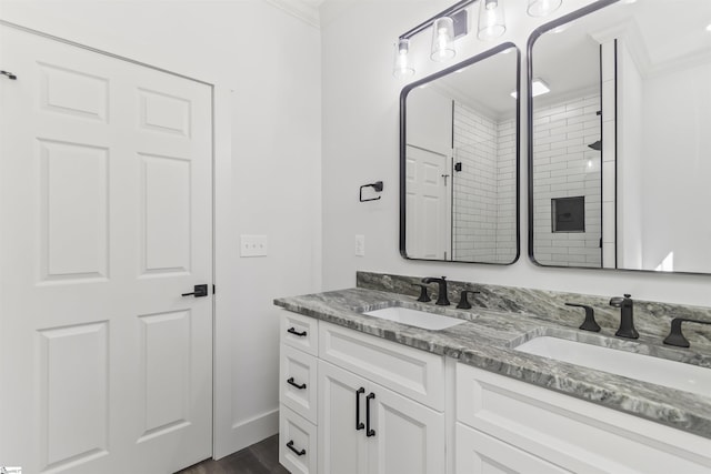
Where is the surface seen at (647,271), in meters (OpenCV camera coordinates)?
(0.94, 0.11, 1.13)

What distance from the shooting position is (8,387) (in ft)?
4.56

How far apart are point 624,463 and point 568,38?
137cm

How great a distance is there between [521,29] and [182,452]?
255 centimetres

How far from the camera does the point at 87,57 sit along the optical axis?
155cm

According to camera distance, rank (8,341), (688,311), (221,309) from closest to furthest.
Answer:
(688,311) → (8,341) → (221,309)

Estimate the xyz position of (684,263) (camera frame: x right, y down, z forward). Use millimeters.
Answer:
(999, 81, 1067)

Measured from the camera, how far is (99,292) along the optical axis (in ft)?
5.21

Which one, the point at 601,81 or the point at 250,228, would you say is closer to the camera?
the point at 601,81

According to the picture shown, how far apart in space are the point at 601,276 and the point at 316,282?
164 cm

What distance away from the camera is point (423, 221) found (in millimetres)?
1827

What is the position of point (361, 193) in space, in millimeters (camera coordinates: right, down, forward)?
(37, -262, 2125)

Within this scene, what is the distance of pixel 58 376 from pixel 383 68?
218cm

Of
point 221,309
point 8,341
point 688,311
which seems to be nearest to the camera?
point 688,311

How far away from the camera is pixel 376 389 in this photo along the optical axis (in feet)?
4.05

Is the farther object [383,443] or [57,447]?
[57,447]

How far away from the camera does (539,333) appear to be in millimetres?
1199

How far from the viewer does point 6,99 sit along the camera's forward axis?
138 centimetres

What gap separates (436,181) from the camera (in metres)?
1.78

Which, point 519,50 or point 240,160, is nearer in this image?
point 519,50

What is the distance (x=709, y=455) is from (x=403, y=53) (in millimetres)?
1792

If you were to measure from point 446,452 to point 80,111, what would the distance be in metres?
1.96

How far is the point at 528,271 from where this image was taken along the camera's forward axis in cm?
143
